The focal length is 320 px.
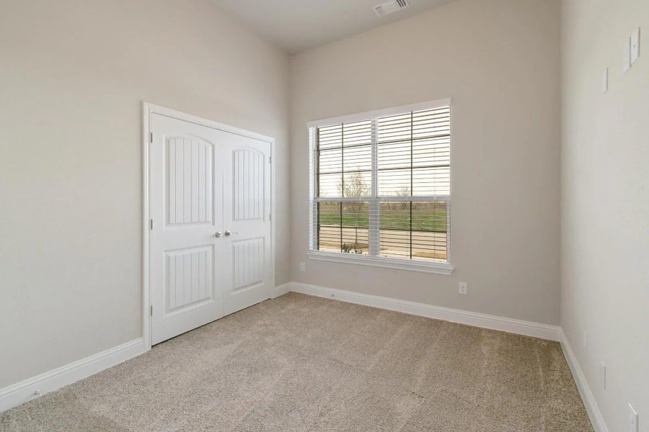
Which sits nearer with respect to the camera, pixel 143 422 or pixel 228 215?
pixel 143 422

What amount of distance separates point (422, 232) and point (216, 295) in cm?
234

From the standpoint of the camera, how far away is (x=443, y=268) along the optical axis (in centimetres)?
339

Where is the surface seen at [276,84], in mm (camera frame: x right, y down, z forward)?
(-631, -1732, 4215)

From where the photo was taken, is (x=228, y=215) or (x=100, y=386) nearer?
(x=100, y=386)

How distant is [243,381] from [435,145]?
2.88 metres

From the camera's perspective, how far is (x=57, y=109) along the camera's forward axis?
2.19 m

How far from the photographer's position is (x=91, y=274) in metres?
2.39

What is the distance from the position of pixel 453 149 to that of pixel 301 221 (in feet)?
6.94

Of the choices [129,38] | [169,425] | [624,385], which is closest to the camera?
[624,385]

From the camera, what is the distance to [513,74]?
301cm

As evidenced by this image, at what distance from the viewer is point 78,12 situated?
7.54 ft

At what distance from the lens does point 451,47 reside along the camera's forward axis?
331 centimetres

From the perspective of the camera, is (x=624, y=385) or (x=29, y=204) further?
(x=29, y=204)

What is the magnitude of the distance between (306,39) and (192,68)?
1596 mm

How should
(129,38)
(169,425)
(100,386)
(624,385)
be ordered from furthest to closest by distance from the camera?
(129,38), (100,386), (169,425), (624,385)

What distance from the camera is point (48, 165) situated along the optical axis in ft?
7.04

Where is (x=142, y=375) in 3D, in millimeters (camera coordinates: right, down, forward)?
(-1323, 1161, 2328)

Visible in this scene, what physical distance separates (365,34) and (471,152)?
1.94m

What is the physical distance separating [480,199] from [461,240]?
451mm

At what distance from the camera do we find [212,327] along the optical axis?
321cm

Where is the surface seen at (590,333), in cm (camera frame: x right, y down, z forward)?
(157, 69, 189)

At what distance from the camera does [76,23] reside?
228cm
